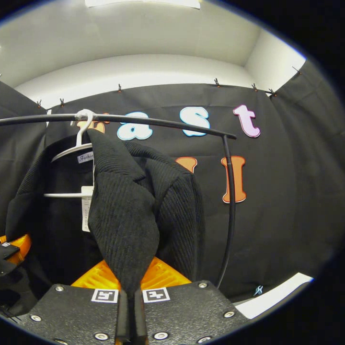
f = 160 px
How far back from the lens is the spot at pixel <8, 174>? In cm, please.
That's 53.5 centimetres.
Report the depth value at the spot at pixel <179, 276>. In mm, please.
That's 84 millimetres.
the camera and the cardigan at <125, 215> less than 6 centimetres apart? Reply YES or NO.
NO
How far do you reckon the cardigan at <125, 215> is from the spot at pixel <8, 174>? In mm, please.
Roughly 1054 millimetres.
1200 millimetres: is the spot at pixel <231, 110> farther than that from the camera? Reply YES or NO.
NO
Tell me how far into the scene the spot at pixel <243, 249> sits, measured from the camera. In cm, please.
Its depth is about 79.7 centimetres.
